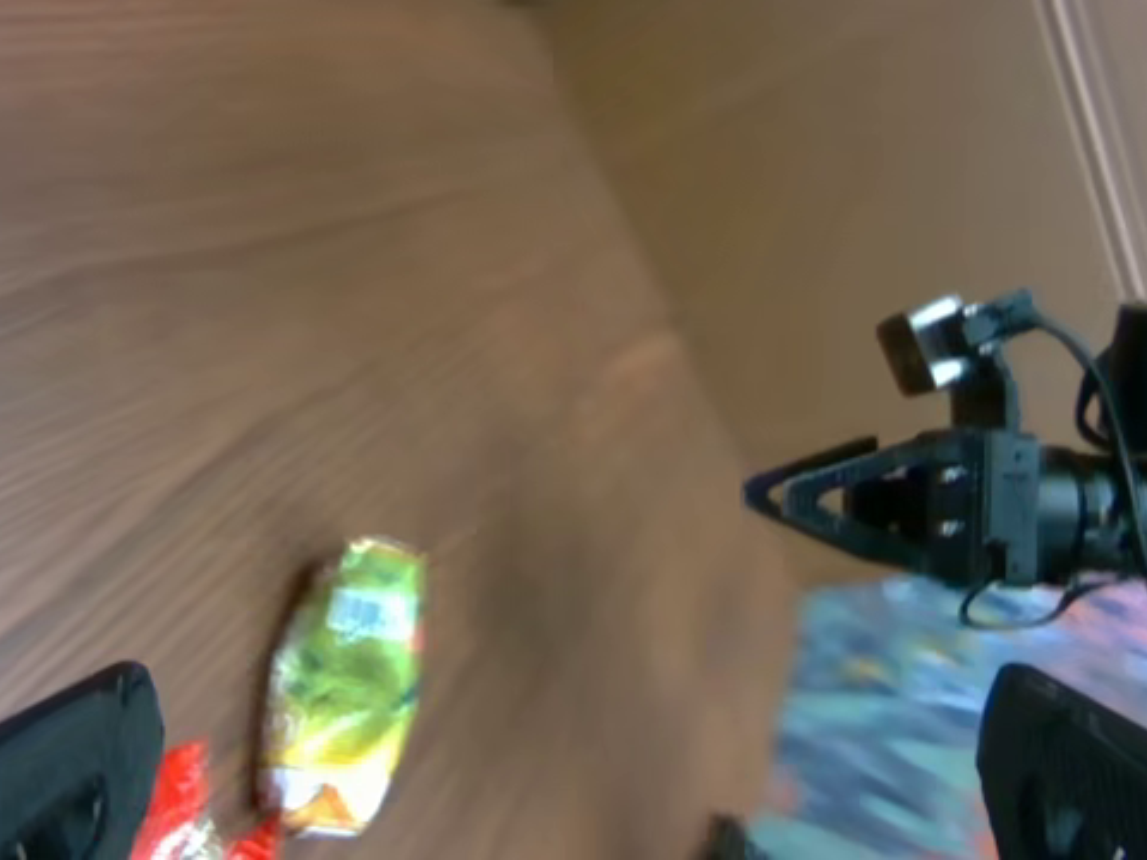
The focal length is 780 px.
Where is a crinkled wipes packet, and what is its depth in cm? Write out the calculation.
Pixel: (343, 693)
Edge pixels: (271, 679), (416, 693)
Apparent size = √((416 − 271)² + (693 − 679)²) = 146 px
Real size ≈ 6.8 cm
Distance = focal length × real size ÷ apparent size = 780 × 6.8 ÷ 146 = 36.3 cm
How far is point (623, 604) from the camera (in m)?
0.65
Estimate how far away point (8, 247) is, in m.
0.33
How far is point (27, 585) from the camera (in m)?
0.30
